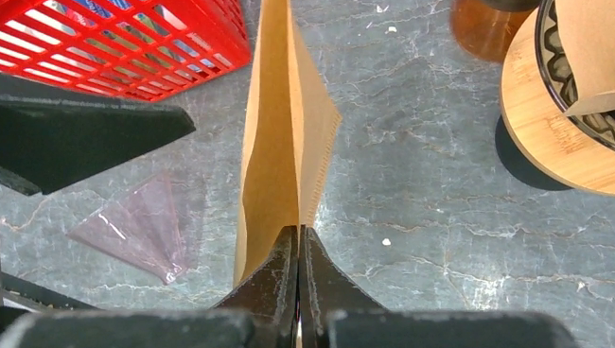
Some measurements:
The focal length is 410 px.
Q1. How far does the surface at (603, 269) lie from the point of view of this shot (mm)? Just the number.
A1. 320

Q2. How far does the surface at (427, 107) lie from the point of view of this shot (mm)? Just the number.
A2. 377

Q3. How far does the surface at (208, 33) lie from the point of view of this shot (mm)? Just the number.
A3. 345

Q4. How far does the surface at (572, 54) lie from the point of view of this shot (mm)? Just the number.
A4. 141

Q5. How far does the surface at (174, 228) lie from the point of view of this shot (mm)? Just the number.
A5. 441

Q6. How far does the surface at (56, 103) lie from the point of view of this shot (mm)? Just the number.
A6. 134

